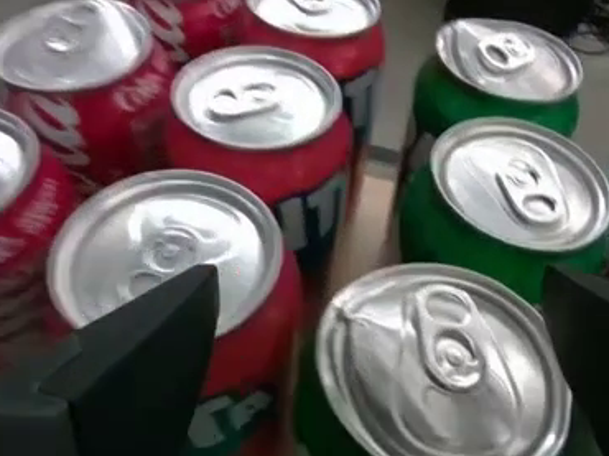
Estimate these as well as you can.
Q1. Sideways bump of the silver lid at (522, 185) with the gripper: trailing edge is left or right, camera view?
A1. Left

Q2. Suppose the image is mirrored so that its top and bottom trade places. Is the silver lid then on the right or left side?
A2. Right

